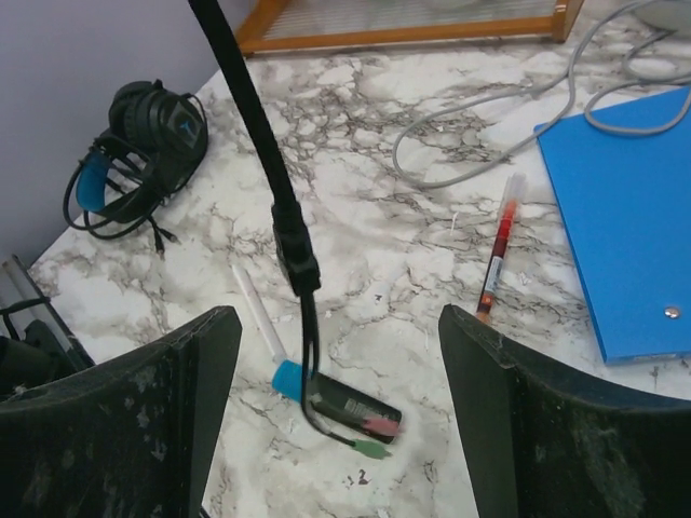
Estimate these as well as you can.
Which side should I shove the blue board @ 622,188 from, left or right, so it slides out of the frame across the closer side edge?

left

Would the right arm have the shorter reach to the blue board @ 622,188, if arms stood at the photo's left and right edges?

yes

